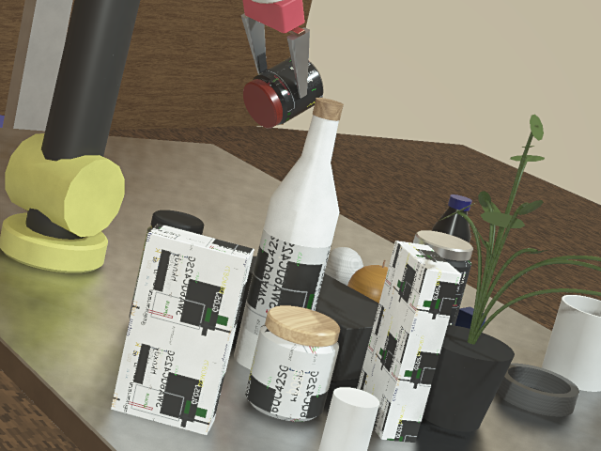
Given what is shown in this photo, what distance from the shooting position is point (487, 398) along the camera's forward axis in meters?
1.433

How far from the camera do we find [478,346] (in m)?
1.443

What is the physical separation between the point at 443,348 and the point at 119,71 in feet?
1.729

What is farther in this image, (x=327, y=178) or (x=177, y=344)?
(x=327, y=178)

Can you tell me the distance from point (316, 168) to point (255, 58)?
55.6cm

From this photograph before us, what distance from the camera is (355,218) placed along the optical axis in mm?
5512

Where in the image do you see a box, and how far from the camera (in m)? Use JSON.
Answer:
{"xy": [181, 328], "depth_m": 1.257}

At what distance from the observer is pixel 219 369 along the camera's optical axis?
1262mm

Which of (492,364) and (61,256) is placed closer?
(492,364)

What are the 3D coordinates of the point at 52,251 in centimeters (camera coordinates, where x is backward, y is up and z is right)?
(-162.1, -3.1, -29.8)

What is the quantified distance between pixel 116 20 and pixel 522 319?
0.717 meters

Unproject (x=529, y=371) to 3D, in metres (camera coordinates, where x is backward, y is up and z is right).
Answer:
(-1.624, -0.176, 0.275)

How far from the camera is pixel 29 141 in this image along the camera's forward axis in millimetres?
1661

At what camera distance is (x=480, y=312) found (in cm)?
143.3

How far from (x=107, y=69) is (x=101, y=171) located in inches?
4.83

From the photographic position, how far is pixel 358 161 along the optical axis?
6667 mm

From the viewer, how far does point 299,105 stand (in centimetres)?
193.0

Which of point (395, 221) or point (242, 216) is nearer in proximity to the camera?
point (242, 216)

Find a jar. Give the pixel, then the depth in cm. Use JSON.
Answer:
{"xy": [293, 364], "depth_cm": 133.7}
